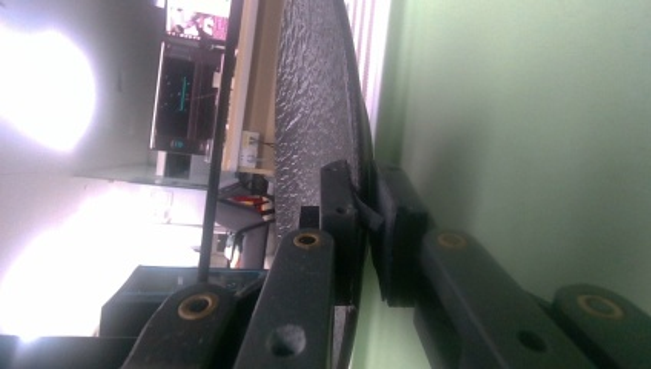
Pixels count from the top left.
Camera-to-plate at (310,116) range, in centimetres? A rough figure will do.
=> approx. 18 cm
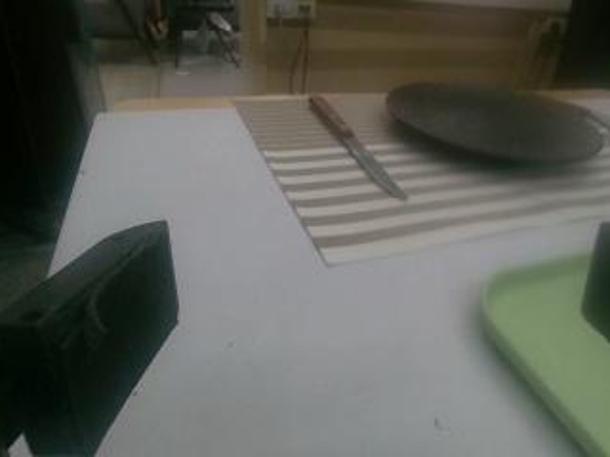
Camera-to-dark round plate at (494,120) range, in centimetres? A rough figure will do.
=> approx. 43 cm
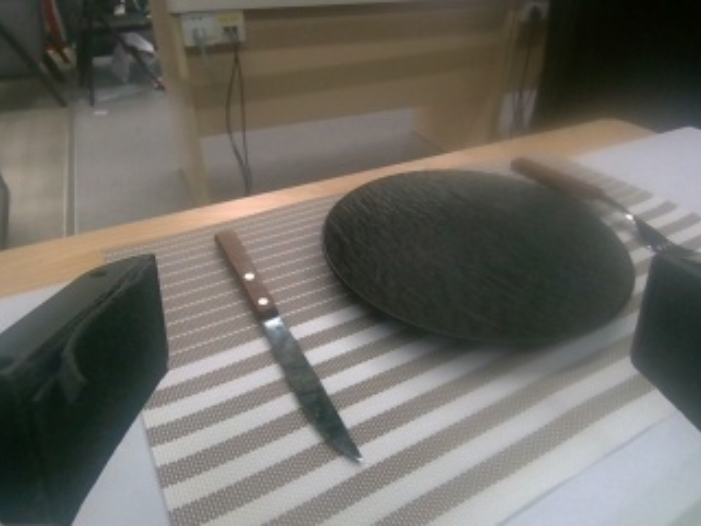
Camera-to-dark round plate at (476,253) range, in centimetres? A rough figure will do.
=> approx. 34 cm
